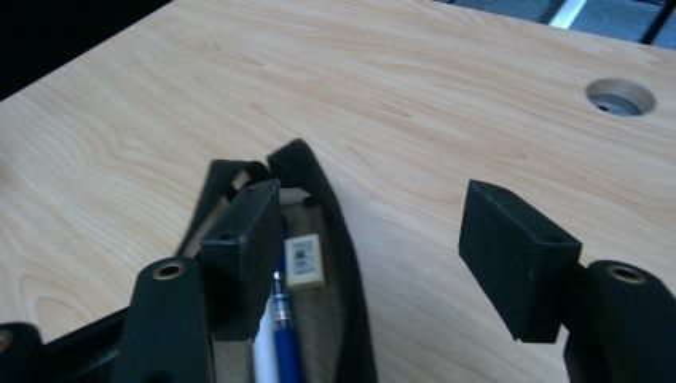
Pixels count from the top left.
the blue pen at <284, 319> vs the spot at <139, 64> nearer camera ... the blue pen at <284, 319>
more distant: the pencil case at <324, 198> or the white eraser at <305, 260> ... the white eraser
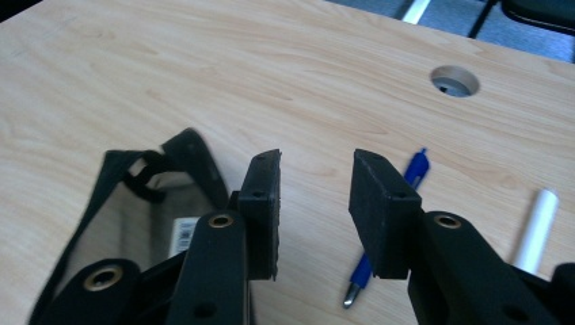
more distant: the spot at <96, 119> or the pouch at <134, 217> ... the spot at <96, 119>
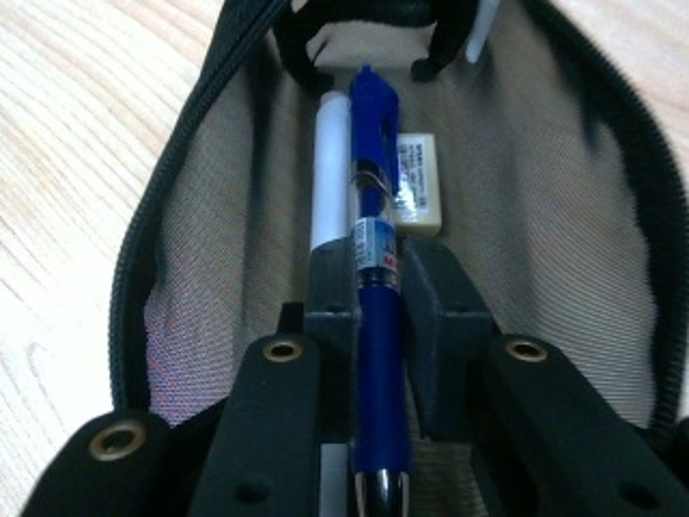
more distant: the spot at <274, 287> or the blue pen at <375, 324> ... the spot at <274, 287>
